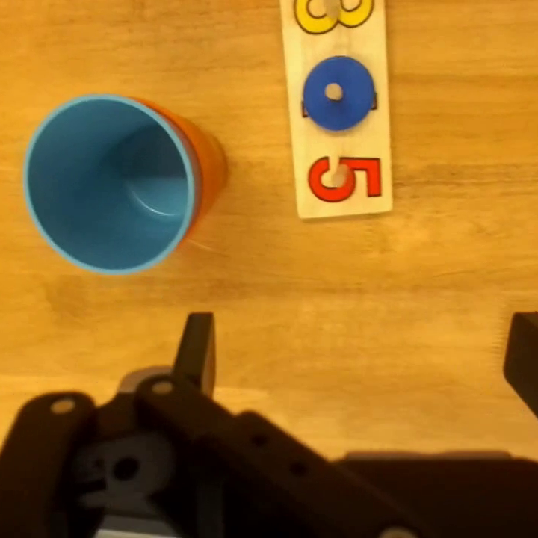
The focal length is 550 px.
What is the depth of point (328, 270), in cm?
34.0
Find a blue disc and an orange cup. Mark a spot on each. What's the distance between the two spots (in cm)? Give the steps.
Blue disc: at (353, 110), depth: about 29.1 cm
Orange cup: at (209, 161), depth: about 28.4 cm
Offset across the image: about 8.0 cm
Depth offset = 29.1 - 28.4 = 0.7 cm
Total distance = sqrt(offset across the image^2 + depth offset^2) = sqrt(8.0^2 + 0.7^2) = 8.0 cm
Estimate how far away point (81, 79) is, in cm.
33.2
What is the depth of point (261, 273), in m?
0.35
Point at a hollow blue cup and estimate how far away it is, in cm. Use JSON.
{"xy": [87, 187], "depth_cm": 28.9}
